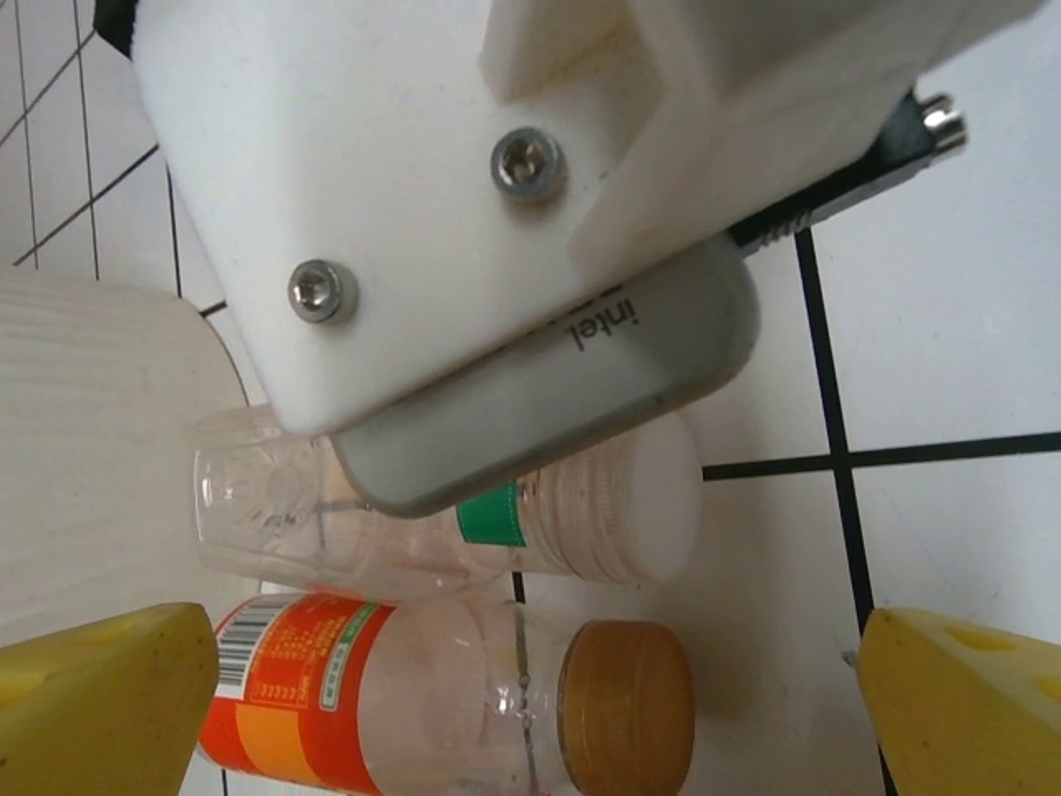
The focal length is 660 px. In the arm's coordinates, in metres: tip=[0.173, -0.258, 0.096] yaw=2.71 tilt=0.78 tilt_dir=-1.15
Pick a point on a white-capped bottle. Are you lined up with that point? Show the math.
White-capped bottle: pixel (581, 523)
Going straight down, the gripper lands at: (744, 545)
Gap right in the picture: about -0.019 m
Gap up in the picture: about 0.009 m
Picture right, in the arm's axes = (cos(yaw), sin(yaw)) = (cos(2.71), sin(2.71)) = (-0.908, 0.418)
Picture up, in the arm's axes = (-sin(yaw), cos(yaw)) = (-0.418, -0.908)
Move = gap right * picture right + gap up * picture up = -0.019 * (-0.908, 0.418) + 0.009 * (-0.418, -0.908) = (0.013, -0.016) m
New position = tip + move = (0.173, -0.258) + (0.013, -0.016) = (0.186, -0.274) m
Length of the move = sqrt(0.013^2 + (-0.016)^2) = 0.021 m
Lined up (within 0.02 m)? 0.021 >= 0.02, so no
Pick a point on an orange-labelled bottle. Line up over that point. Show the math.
Orange-labelled bottle: pixel (415, 697)
Going straight down, the gripper lands at: (744, 545)
Gap right in the picture: about -0.071 m
Gap up in the picture: about -0.042 m
Picture right, in the arm's axes = (cos(yaw), sin(yaw)) = (cos(2.71), sin(2.71)) = (-0.908, 0.418)
Picture up, in the arm's axes = (-sin(yaw), cos(yaw)) = (-0.418, -0.908)
Move = gap right * picture right + gap up * picture up = -0.071 * (-0.908, 0.418) + (-0.042) * (-0.418, -0.908) = (0.082, 0.008) m
New position = tip + move = (0.173, -0.258) + (0.082, 0.008) = (0.255, -0.250) m
Length of the move = sqrt(0.082^2 + 0.008^2) = 0.082 m
Already lined up (within 0.02 m)? 0.082 >= 0.02, so no
